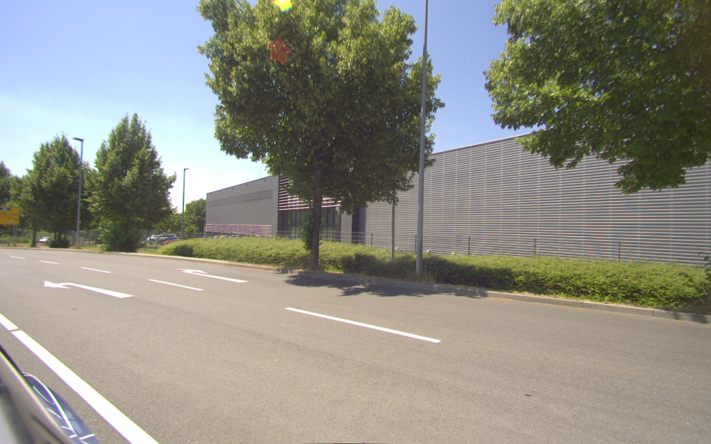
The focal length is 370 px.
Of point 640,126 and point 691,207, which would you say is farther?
point 691,207

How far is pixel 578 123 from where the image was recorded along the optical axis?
8.14 meters

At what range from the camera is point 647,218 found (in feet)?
58.1

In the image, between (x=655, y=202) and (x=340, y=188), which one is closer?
(x=340, y=188)

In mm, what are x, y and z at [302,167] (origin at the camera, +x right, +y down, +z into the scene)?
(-1820, -1971, 14142)

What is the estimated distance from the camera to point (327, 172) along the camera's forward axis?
12.8 meters

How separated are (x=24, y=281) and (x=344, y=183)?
10247 mm

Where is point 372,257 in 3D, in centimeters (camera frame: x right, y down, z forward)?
(99, 156, 1618)

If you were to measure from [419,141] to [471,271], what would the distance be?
16.4 ft

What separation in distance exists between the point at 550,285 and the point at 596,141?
466 cm

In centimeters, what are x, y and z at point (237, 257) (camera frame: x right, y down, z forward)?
(-646, 206, 2128)

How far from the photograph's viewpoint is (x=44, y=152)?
33334 mm

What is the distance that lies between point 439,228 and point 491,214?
15.3 ft

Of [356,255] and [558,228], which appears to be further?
[558,228]

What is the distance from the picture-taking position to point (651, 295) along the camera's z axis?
965 centimetres

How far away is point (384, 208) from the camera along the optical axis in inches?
1344

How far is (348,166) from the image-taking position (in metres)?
11.5

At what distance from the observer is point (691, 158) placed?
804 centimetres

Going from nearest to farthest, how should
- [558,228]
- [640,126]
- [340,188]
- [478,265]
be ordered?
[640,126] → [478,265] → [340,188] → [558,228]

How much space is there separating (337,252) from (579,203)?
1365 cm

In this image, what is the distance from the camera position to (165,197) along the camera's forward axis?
24.3 m

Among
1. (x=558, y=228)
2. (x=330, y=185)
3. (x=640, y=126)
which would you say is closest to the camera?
(x=640, y=126)

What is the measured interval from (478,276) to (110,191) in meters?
22.1
